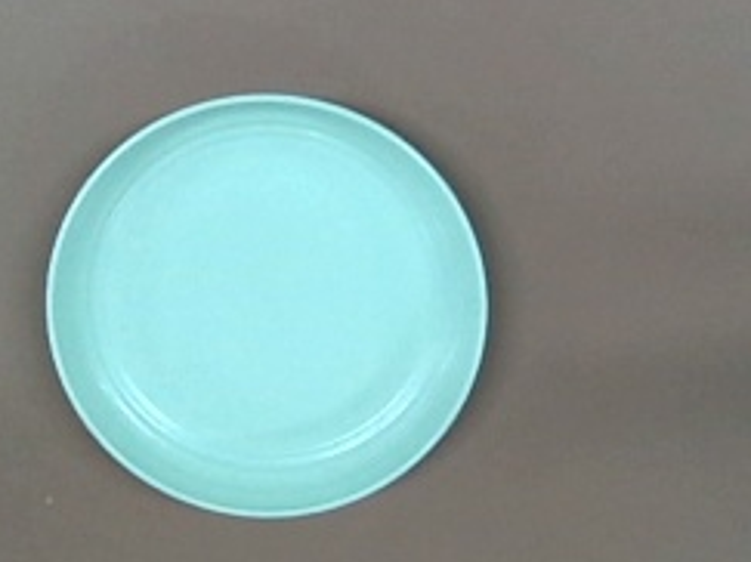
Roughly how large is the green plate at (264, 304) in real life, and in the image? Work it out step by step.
Real span ≈ 20.0 cm
Edge pixels: (47, 305), (489, 305)
Span in the image = 489 - 47 = 442 px
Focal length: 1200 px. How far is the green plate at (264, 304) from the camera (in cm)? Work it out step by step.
Distance from the camera = focal length * real span / span in the image = 1200 * 20.0 / 442 = 54.3 cm
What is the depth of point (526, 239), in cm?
55.7
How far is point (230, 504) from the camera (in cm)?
56.0
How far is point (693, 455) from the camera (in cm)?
57.7
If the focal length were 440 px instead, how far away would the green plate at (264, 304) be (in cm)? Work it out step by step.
Distance from the camera = focal length * real span / span in the image = 440 * 20.0 / 442 = 19.9 cm
